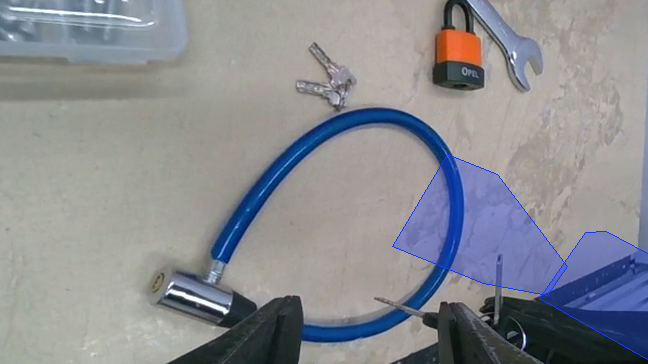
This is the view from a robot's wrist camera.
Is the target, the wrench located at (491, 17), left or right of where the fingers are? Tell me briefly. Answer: Right.
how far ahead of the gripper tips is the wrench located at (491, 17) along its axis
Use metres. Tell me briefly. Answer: 0.335 m in the pointing direction.
